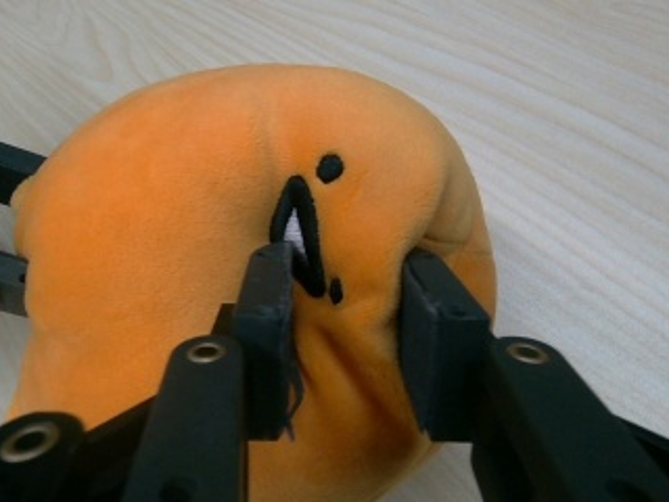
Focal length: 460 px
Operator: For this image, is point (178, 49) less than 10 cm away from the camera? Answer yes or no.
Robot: no
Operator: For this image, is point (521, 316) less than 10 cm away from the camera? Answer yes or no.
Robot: no
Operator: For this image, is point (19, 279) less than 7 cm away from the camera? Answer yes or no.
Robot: no
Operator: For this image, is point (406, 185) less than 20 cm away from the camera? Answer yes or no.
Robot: yes
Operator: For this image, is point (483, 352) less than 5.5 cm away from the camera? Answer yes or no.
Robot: no
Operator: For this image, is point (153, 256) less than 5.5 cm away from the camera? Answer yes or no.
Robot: no
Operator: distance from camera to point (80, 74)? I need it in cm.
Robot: 25.7 cm
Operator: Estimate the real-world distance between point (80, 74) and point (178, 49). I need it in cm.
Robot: 6.1 cm
